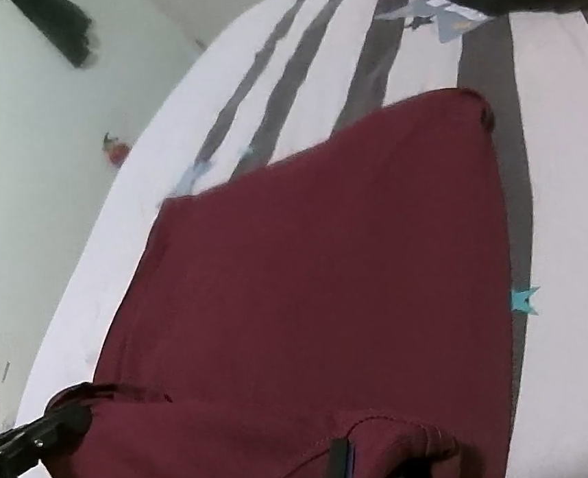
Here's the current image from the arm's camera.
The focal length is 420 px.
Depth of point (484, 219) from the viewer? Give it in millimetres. about 173 millimetres
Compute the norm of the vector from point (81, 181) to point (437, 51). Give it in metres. about 1.953 metres
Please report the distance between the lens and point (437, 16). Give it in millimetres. about 352 millimetres
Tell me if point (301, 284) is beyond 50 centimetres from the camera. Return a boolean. false
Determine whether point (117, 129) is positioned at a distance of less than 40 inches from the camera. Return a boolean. false
